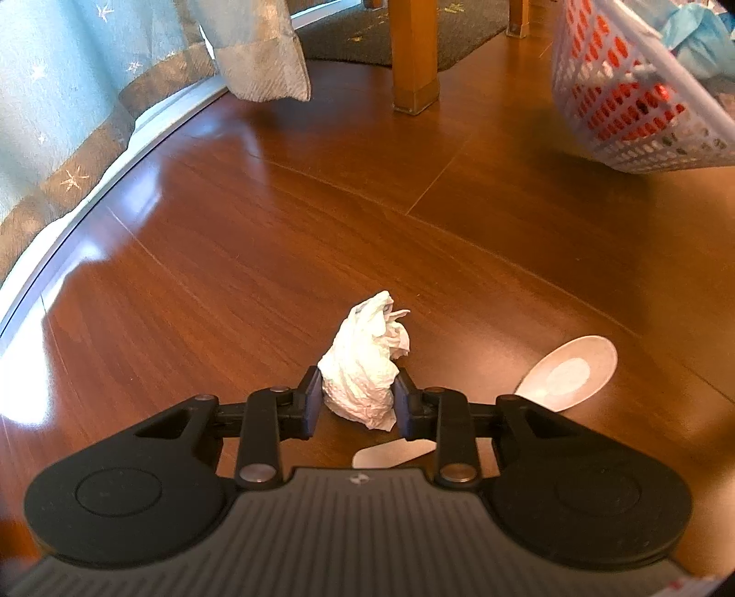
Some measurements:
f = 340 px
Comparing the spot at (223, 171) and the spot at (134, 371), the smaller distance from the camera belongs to the spot at (134, 371).
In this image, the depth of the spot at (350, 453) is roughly 171mm.
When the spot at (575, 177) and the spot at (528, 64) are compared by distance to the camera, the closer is the spot at (575, 177).
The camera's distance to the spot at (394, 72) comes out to 288mm.
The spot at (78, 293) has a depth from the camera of 263mm.
